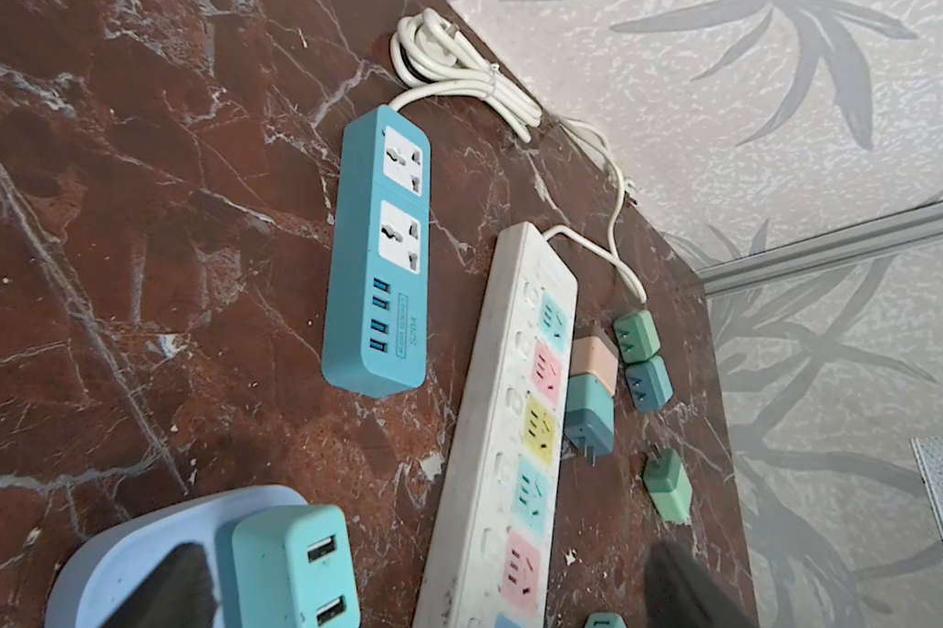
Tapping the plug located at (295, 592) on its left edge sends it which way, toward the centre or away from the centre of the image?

toward the centre

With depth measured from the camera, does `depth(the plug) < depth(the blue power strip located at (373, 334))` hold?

yes

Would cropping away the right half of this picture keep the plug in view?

yes

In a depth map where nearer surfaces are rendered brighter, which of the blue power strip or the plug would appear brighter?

the plug

